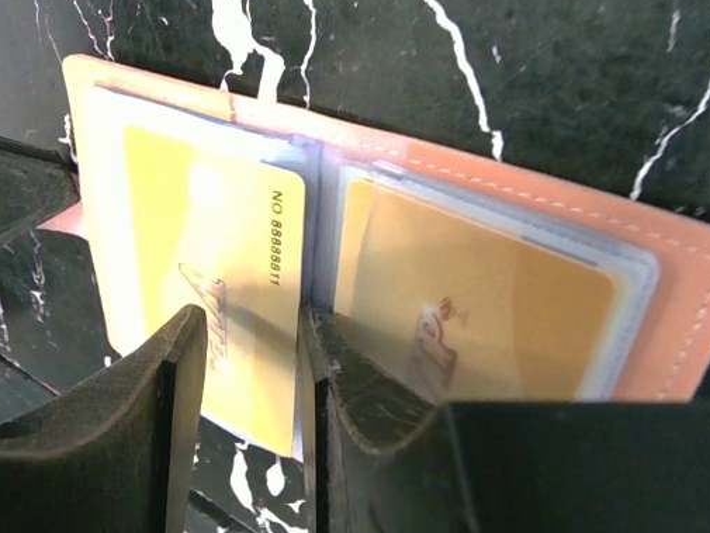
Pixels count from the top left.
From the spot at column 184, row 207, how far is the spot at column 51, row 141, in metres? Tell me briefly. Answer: Estimated: 0.07 m.
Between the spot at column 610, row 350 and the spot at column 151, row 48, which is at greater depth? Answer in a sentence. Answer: I'd go with the spot at column 151, row 48.
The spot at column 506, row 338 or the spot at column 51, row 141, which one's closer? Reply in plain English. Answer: The spot at column 506, row 338, by the look of it.
